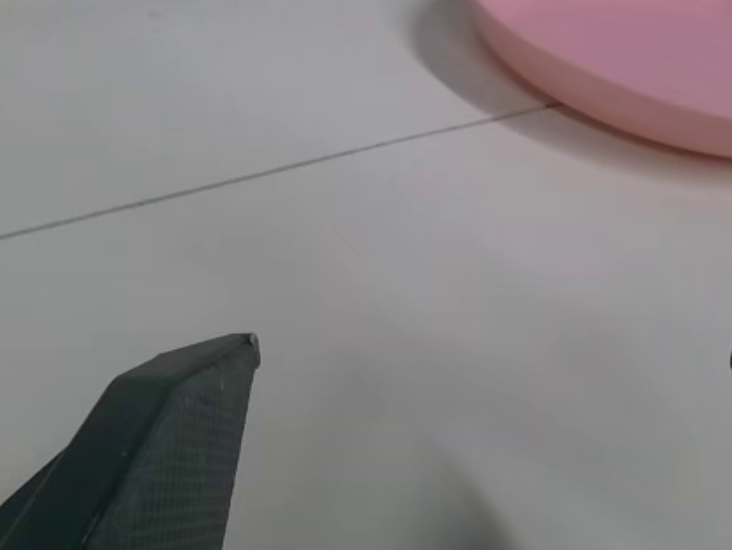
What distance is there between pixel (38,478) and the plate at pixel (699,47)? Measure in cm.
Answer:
33.2
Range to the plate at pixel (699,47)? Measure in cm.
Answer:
31.5
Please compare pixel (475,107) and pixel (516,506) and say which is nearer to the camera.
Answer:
pixel (516,506)
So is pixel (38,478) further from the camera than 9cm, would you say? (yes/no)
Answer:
No
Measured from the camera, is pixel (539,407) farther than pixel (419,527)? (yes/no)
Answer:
Yes
